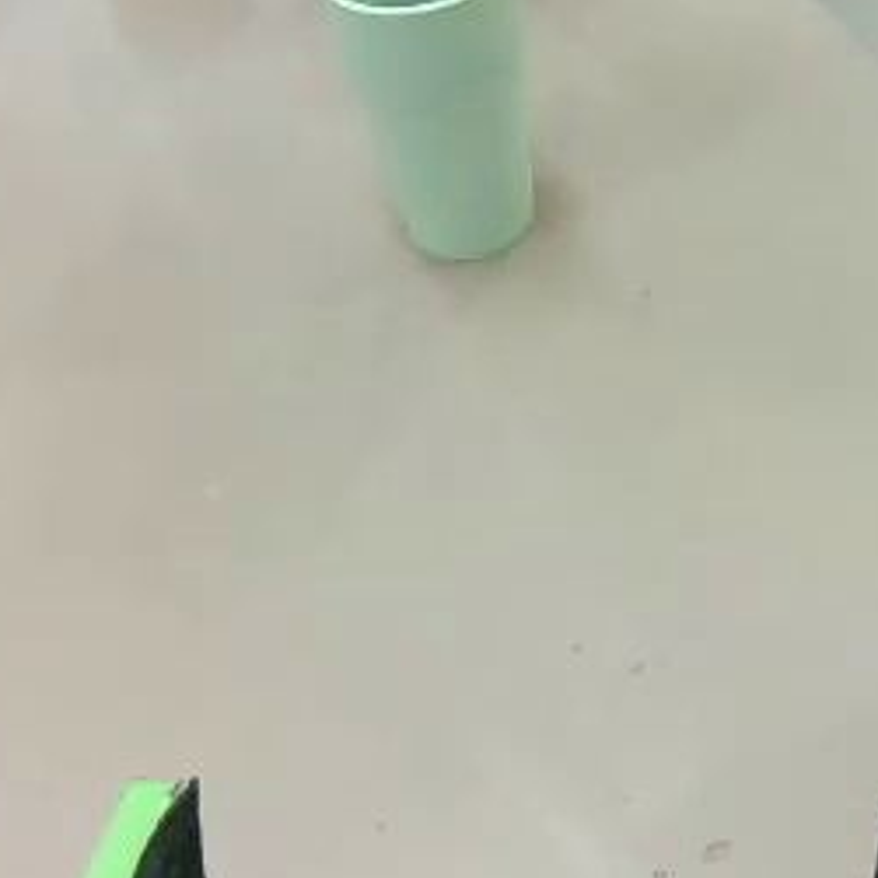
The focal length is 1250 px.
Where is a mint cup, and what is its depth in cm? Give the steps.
Pixel: (435, 47)
Endpoints: (353, 87), (525, 77)
Size in the image = sqrt((525 - 353)**2 + (87 - 77)**2) = 172 px
True size ~ 7.6 cm
Depth = focal length * true size / size in the image = 1250 * 7.6 / 172 = 55.2 cm
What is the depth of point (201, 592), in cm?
53.1
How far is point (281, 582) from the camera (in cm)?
52.7
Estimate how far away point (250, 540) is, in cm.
54.2
